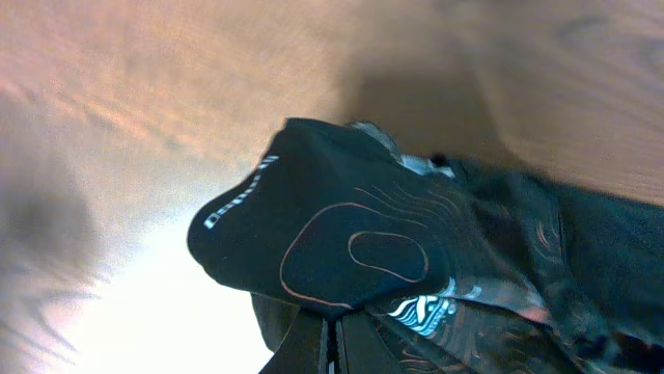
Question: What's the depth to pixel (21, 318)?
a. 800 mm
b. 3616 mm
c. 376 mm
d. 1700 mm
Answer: c

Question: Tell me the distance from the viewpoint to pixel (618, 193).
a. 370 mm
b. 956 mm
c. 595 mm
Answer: a

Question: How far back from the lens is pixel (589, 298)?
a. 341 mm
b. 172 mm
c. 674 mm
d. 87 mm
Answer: a

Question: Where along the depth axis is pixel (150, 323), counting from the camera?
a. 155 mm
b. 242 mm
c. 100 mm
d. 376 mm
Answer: d

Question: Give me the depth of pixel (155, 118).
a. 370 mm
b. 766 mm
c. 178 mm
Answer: a

